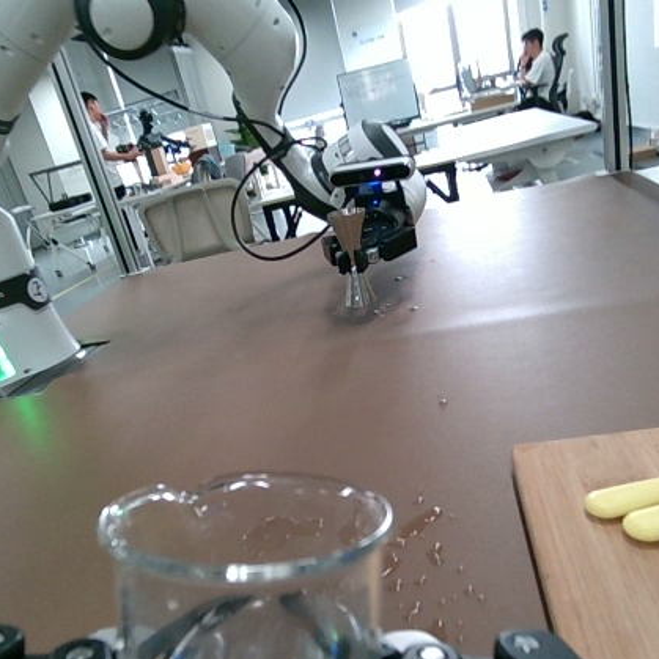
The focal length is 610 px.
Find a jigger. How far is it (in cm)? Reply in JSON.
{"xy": [348, 220], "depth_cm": 78.0}
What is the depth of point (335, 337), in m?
0.76
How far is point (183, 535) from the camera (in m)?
0.18
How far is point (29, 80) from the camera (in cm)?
78.8
